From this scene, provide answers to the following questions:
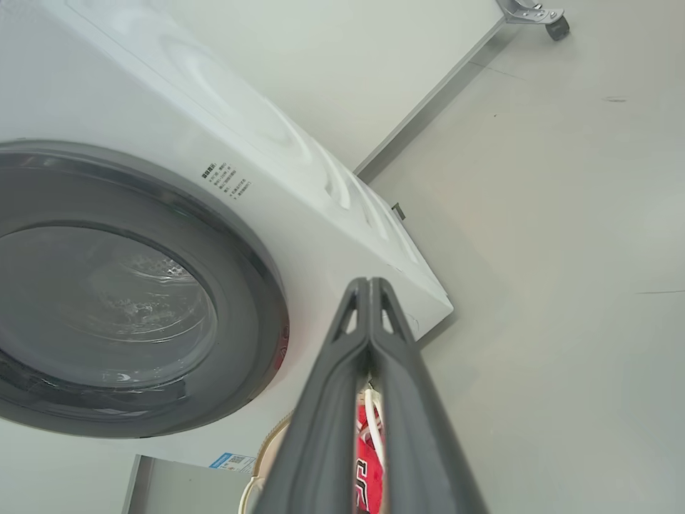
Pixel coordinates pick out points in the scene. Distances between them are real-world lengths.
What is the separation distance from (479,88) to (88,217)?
938mm

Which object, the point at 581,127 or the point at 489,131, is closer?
the point at 581,127

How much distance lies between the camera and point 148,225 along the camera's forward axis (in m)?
0.37

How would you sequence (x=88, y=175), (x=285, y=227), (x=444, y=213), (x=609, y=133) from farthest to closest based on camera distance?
(x=444, y=213) > (x=609, y=133) > (x=285, y=227) > (x=88, y=175)

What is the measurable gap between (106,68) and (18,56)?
0.207 feet

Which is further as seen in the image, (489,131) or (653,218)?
(489,131)

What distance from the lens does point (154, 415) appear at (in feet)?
1.73

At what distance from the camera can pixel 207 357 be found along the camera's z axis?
51.0 centimetres

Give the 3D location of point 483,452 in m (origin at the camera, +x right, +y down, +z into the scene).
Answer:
(0.189, 0.261, 0.442)

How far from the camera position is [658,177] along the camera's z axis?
1.544 feet

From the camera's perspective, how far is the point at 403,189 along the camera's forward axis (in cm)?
94.6

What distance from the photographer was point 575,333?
440 millimetres

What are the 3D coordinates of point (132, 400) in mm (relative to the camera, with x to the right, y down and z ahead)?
(-320, 219, 526)

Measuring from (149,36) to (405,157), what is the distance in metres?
0.72

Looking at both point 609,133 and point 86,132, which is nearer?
point 86,132

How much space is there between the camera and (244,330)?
1.528 ft

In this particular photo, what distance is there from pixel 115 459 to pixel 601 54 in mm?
1686

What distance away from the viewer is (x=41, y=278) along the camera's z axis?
44.0 cm

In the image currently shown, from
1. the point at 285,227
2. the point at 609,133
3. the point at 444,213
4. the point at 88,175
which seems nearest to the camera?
the point at 88,175

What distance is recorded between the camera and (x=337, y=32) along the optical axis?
33.06 inches

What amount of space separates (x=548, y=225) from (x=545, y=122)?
26.1 centimetres

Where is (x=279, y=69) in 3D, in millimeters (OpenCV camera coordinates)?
(-147, -440, 860)

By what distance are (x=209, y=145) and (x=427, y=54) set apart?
744 millimetres
